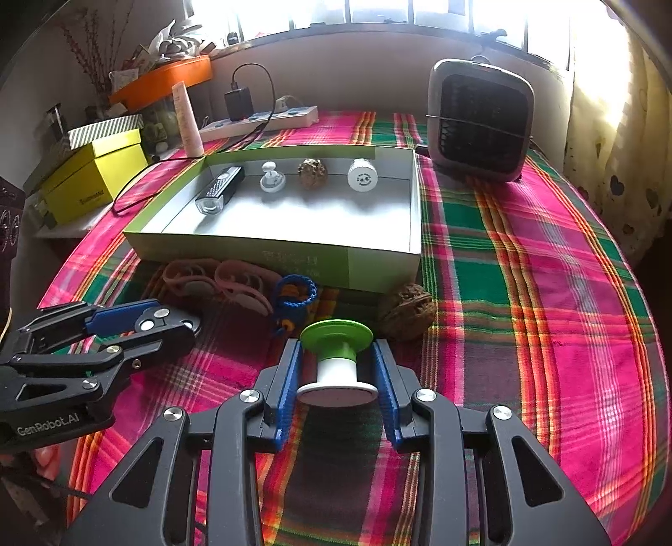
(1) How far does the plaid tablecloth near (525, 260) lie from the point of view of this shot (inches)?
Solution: 6.3 inches, roughly.
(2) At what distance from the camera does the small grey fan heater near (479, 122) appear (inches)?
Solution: About 7.6 inches.
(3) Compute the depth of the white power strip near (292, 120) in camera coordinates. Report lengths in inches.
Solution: Maybe 15.2 inches.
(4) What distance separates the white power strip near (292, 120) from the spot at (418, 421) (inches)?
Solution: They're about 18.2 inches apart.
